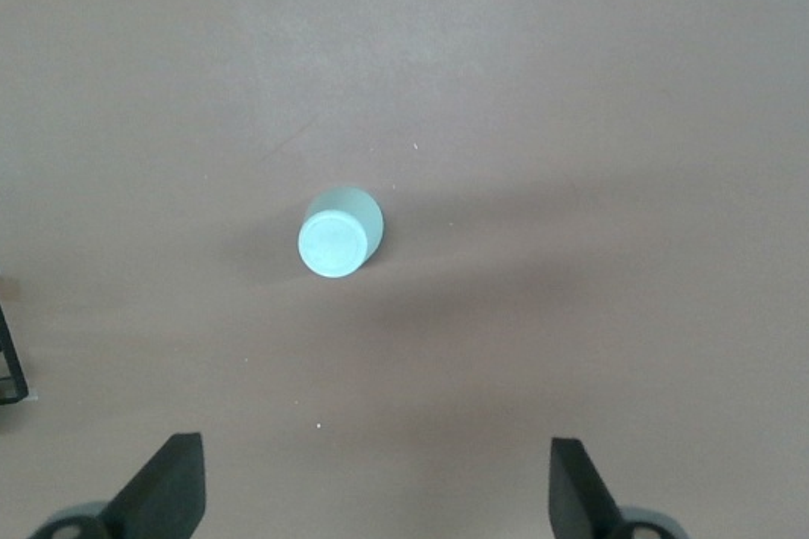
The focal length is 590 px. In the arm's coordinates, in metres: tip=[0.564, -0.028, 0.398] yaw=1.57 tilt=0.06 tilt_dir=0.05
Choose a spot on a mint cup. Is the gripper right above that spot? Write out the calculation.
Mint cup: at (342, 231)
Where the gripper would land: (404, 228)
Gap right in the picture ≈ -0.049 m
Gap up in the picture ≈ 0.011 m
Picture right, in the arm's axes = (cos(yaw), sin(yaw)) = (cos(1.57), sin(1.57)) = (0.001, 1.000)
Picture up, in the arm's axes = (-sin(yaw), cos(yaw)) = (-1.000, 0.001)
Move = gap right × picture right + gap up × picture up = -0.049 × (0.001, 1.000) + 0.011 × (-1.000, 0.001) = (-0.011, -0.049) m
Goal = tip + move = (0.564, -0.028) + (-0.011, -0.049) = (0.553, -0.077) m
Distance to move = √((-0.011)² + (-0.049)²) = 0.050 m
Lined up (within 0.02 m)? 0.050 ≥ 0.02, so no
